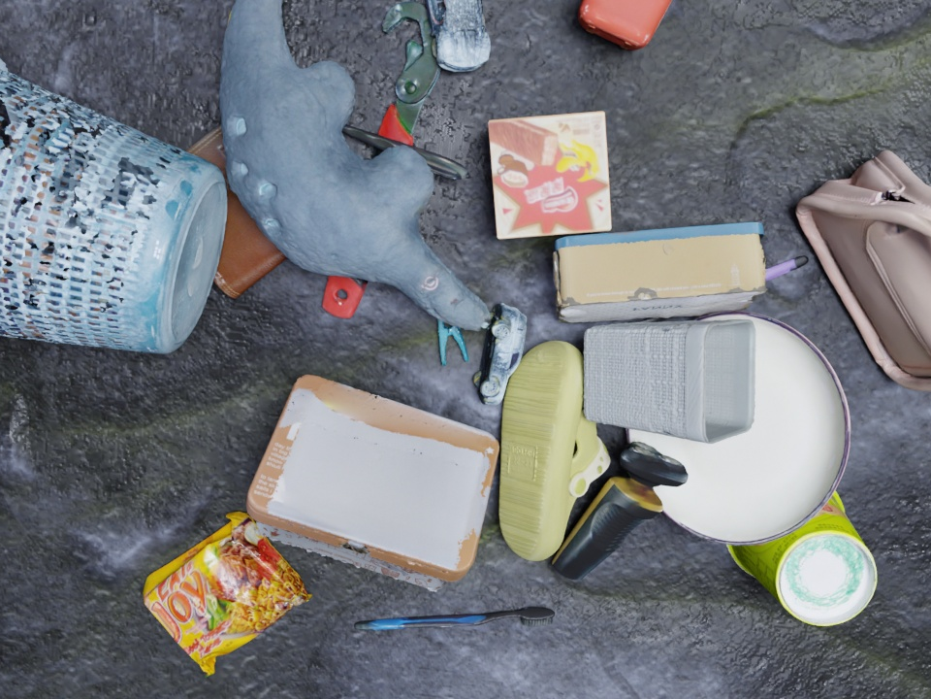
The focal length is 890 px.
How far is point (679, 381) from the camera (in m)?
0.668
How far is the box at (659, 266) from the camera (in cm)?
73.5
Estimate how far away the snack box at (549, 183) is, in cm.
73.2
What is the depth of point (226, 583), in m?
0.796
